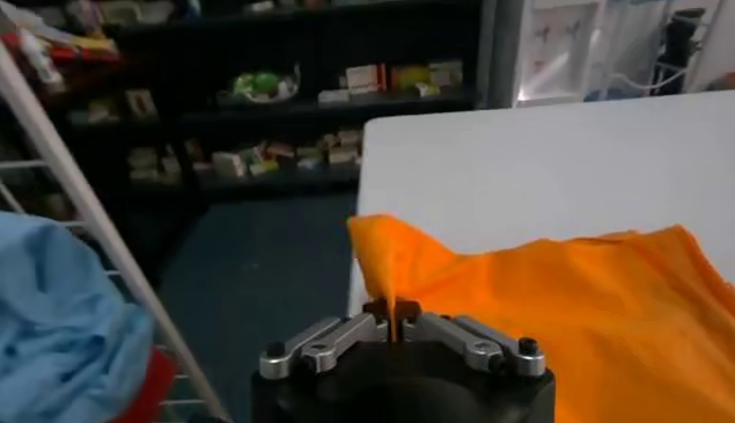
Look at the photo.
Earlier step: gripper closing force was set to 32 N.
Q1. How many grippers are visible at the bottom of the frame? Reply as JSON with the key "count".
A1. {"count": 1}

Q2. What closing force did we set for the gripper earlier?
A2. The gripper closing force was set to 32 N.

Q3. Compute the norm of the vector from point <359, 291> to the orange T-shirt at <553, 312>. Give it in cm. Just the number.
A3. 15

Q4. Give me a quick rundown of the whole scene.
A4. A gripper is pinching the corner of an orange cloth that lies on a white table. To the left there's light blue fabric by a white metal rack. Dark shelves stocked with small boxes and other items stand in the background.

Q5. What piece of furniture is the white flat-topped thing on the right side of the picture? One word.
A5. Table

